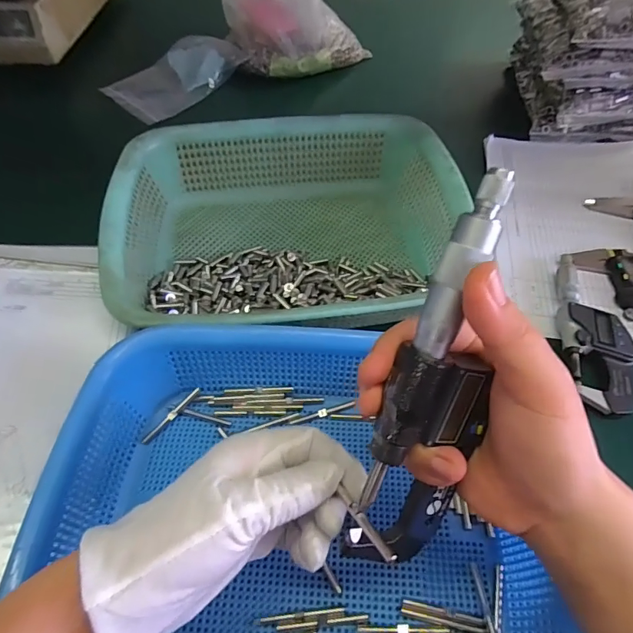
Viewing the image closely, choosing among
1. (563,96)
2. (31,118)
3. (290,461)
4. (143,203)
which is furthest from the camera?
(31,118)

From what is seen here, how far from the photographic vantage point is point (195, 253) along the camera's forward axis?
0.43 meters

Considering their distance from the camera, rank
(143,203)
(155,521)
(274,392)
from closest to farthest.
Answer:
(155,521) < (274,392) < (143,203)

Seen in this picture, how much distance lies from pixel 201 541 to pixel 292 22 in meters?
0.62

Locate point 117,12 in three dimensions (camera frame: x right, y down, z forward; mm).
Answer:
(-393, -599, 861)

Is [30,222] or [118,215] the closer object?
[118,215]

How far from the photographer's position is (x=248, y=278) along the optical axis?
1.296ft

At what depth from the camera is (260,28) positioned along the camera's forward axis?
0.58 metres

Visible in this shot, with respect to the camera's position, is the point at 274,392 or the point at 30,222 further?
the point at 30,222

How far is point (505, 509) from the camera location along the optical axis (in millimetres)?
187

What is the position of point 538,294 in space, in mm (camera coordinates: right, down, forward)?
(209, -21, 411)

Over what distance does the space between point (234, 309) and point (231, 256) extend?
89mm

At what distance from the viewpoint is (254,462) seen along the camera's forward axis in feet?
0.69

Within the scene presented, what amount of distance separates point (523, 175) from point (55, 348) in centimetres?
50.2

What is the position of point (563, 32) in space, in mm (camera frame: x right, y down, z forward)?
(279, -321, 494)

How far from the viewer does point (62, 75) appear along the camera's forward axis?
107.8 cm

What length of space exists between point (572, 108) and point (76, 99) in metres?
1.13

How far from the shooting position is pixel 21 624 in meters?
0.17

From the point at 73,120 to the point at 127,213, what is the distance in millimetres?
1011

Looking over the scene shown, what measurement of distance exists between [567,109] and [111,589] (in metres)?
0.62

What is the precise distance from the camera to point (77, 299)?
1.133 feet

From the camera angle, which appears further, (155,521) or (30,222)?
(30,222)

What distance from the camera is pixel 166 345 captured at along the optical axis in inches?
12.12
